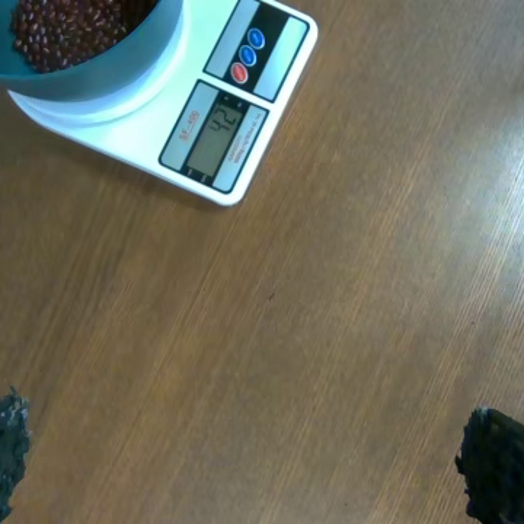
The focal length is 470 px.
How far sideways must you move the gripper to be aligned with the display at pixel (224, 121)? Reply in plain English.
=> From here, 0.019 m to the left.
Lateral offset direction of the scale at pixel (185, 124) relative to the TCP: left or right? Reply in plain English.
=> Easy: left.
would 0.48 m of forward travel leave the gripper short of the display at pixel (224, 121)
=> no
